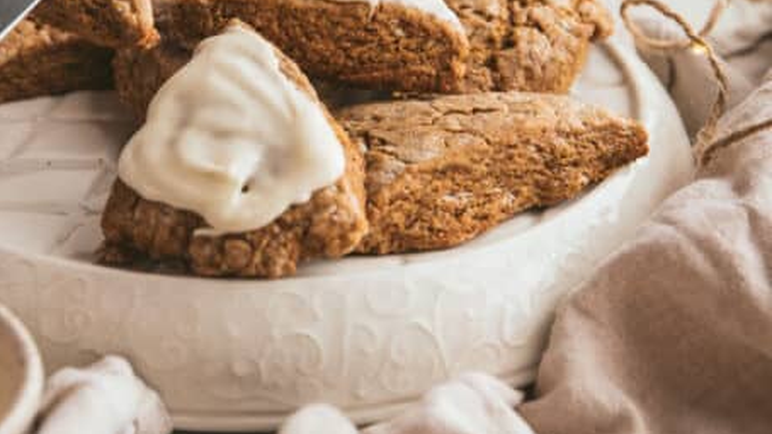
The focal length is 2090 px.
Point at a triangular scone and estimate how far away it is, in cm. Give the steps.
Pixel: (478, 162)
Edge pixels: (366, 182), (645, 131)
Size in pixels = √((645 - 366)² + (182 - 131)²) = 284 px
Actual size ≈ 10.5 cm
Depth = focal length × actual size / size in pixels = 2090 × 10.5 / 284 = 77.3 cm
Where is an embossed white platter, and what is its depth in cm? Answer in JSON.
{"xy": [249, 329], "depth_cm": 72.2}
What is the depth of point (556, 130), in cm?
77.9
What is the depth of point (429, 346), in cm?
73.7
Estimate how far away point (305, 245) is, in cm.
72.6
